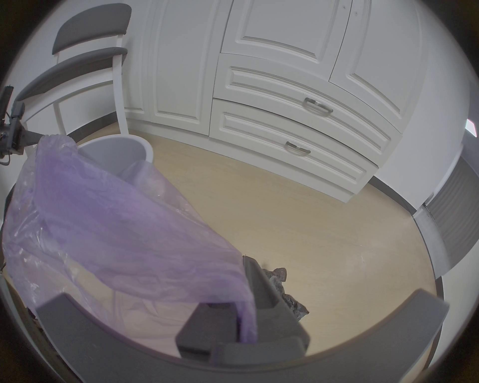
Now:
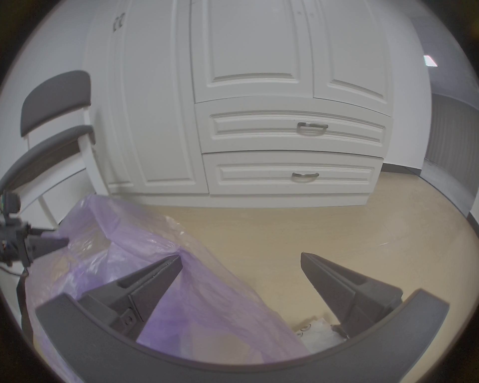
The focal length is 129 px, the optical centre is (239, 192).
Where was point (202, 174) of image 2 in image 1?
[208, 117]
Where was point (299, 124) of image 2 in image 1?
[306, 99]
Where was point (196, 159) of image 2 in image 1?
[206, 102]
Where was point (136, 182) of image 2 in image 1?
[147, 110]
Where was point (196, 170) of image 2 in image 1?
[203, 112]
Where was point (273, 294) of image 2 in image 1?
[227, 228]
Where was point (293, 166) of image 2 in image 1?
[289, 136]
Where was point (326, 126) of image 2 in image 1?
[331, 111]
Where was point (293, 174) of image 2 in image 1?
[287, 143]
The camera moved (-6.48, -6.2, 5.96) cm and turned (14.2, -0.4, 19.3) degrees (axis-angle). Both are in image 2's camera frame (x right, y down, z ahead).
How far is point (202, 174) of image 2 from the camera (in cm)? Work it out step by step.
Match in image 1: (208, 117)
Lens distortion: too large to triangulate
Depth by eye ~ 51.8 cm
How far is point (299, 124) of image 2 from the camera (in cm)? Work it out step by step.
Match in image 1: (306, 99)
Lens distortion: too large to triangulate
Depth by eye ~ 37.6 cm
